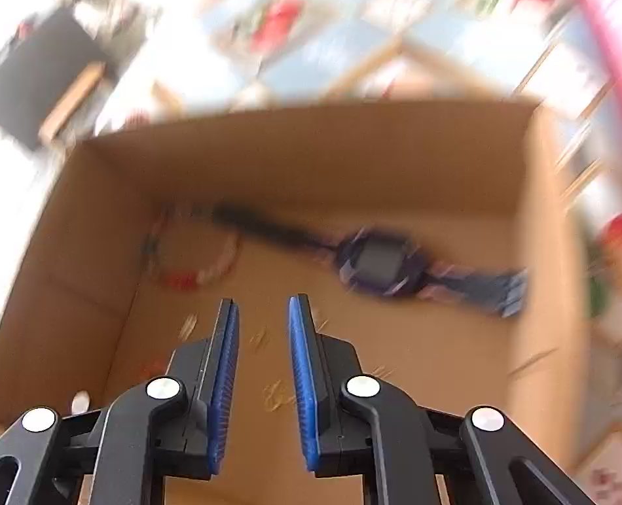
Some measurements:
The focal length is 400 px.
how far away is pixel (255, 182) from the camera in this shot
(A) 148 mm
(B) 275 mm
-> (B) 275 mm
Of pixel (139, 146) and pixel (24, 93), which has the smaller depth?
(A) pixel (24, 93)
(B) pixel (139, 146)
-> (B) pixel (139, 146)
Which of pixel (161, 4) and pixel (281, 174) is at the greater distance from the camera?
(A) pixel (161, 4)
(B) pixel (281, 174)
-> (A) pixel (161, 4)
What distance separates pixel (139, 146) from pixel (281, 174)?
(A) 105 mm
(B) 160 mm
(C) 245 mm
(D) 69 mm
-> (A) 105 mm
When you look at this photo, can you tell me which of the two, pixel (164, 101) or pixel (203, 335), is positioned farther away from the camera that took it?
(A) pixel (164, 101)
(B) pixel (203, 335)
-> (A) pixel (164, 101)
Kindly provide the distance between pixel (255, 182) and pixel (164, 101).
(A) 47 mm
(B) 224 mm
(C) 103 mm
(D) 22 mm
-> (B) 224 mm
